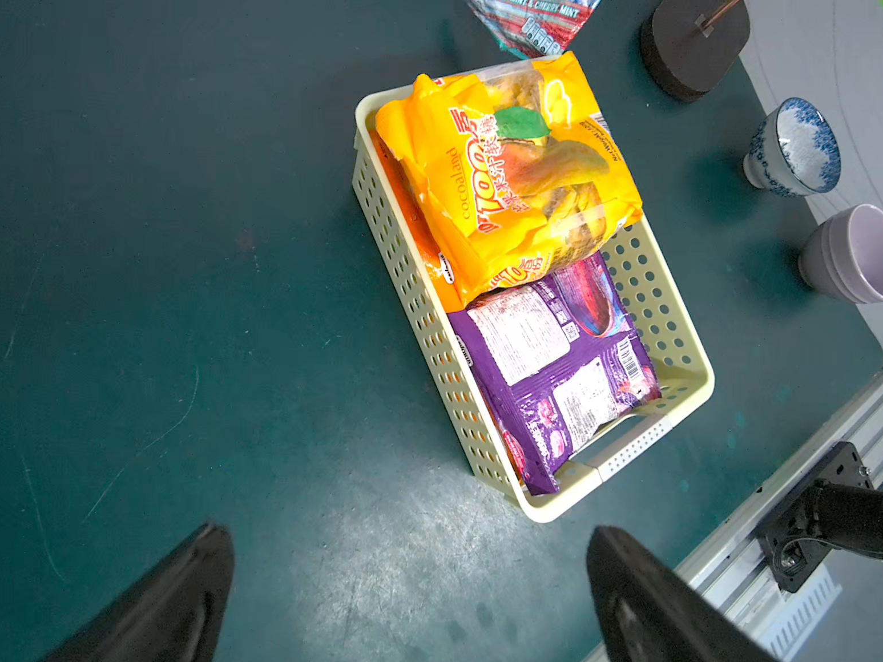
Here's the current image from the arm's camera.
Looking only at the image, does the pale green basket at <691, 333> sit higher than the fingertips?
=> yes
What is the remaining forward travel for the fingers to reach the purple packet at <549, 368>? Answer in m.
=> about 0.172 metres
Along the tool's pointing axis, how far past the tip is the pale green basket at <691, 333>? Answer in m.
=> about 0.220 metres
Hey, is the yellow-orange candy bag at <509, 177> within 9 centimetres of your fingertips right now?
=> no
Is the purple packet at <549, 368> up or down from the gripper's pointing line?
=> down
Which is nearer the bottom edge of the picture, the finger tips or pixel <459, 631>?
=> pixel <459, 631>
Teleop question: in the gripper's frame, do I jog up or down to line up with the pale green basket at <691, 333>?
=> down
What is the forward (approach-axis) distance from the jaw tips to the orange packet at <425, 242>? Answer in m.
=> about 0.206 metres
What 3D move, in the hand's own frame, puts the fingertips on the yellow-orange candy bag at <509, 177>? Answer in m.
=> right: 0.063 metres, up: 0.060 metres, forward: 0.196 metres
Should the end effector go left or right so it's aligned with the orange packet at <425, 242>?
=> right
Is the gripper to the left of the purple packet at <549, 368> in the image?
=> yes
